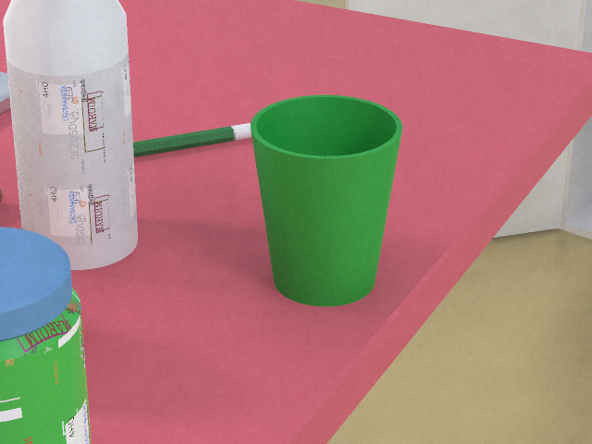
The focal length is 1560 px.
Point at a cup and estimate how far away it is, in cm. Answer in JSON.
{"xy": [325, 193], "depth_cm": 76.3}
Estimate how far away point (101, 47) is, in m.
0.784
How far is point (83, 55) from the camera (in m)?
0.781
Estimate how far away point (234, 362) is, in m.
0.758
